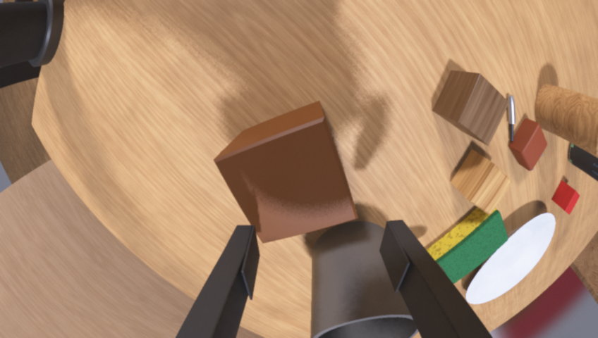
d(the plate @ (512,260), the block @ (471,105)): 30 centimeters
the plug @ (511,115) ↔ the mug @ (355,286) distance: 19 centimeters
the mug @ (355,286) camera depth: 13 centimeters
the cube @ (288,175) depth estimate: 11 centimeters
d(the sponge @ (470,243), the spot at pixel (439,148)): 10 centimeters
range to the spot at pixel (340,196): 11 centimeters
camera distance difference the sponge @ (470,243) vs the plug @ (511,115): 3 centimeters
